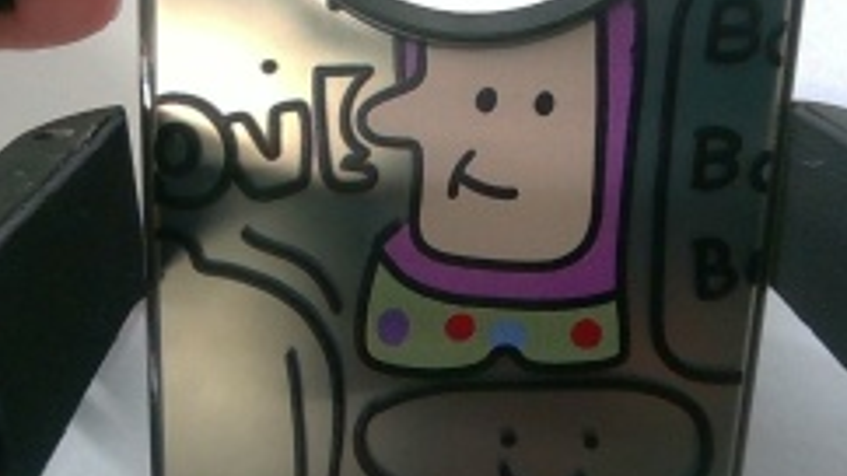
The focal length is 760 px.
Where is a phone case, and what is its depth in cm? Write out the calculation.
Location: (463, 187)
Edges: (148, 161), (771, 161)
Size in the image = 771 - 148 = 623 px
Actual size ≈ 7.0 cm
Depth = focal length × actual size / size in the image = 760 × 7.0 / 623 = 8.5 cm
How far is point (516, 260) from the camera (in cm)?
8.6
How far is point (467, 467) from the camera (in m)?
0.09
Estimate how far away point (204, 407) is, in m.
0.09
